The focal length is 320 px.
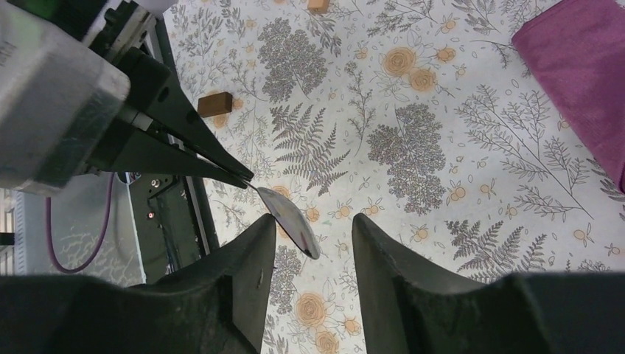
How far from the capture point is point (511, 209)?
0.32m

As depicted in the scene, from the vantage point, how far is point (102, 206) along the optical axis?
0.59m

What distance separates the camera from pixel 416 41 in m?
0.39

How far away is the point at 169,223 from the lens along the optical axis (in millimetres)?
511

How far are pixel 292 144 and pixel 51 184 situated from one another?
362 millimetres

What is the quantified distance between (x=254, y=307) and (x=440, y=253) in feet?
0.94

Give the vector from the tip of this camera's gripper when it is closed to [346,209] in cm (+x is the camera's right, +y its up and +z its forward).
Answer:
(3.9, -1.7, 24.2)

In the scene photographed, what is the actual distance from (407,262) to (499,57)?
1.155ft

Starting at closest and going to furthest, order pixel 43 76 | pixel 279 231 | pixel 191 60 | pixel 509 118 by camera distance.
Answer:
pixel 43 76 → pixel 509 118 → pixel 279 231 → pixel 191 60

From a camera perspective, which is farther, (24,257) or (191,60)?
(24,257)

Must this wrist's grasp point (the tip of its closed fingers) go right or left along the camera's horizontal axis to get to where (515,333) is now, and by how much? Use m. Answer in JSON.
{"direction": "right", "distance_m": 0.021}

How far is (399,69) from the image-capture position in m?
0.40

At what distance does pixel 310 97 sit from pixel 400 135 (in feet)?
0.46

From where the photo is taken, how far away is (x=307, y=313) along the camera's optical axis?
1.277 feet

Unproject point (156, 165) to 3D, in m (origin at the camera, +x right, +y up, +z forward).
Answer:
(-0.083, 0.008, 0.165)

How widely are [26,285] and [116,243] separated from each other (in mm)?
623

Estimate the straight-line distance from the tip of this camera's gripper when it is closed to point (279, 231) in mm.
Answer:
285

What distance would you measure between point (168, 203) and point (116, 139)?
419mm

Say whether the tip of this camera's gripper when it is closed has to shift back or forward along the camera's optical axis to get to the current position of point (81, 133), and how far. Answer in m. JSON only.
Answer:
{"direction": "back", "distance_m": 0.063}

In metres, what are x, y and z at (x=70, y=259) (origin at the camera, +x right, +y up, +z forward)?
(-0.471, -0.152, 0.606)

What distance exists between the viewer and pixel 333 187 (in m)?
0.41

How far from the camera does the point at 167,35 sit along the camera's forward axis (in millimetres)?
608

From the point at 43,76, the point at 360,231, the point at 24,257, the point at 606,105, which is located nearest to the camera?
the point at 43,76

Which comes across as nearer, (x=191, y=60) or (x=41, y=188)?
(x=41, y=188)

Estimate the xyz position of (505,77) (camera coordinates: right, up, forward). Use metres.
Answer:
(0.205, 0.112, 0.342)

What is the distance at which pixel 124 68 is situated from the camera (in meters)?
0.13

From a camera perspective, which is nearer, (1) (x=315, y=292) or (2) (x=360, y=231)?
(2) (x=360, y=231)
